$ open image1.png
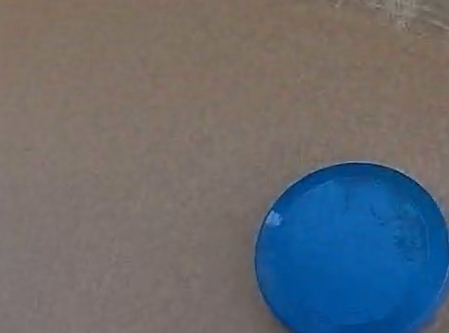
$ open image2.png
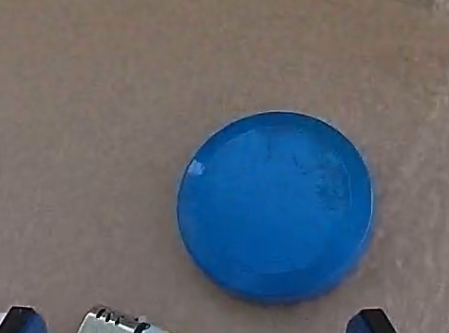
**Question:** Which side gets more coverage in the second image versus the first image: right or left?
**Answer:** Right

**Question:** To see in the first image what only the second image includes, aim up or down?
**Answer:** Down

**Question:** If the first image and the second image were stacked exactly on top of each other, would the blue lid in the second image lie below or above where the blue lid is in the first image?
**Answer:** Above

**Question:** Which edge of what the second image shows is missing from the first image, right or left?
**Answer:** Right

